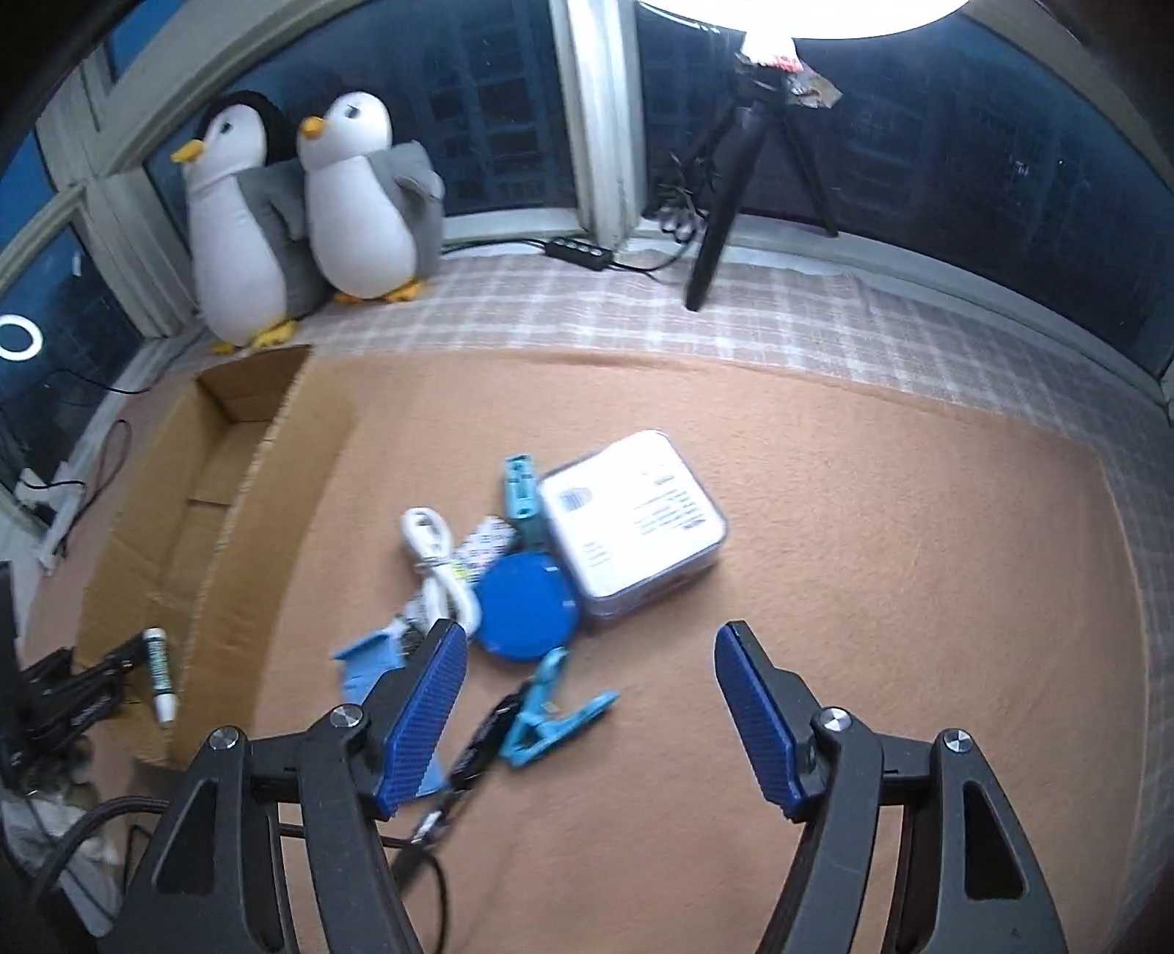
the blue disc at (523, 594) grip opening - 4.2 centimetres
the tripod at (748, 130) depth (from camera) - 21.4 centimetres
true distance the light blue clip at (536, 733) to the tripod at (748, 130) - 36.8 centimetres
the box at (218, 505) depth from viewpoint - 24.5 centimetres
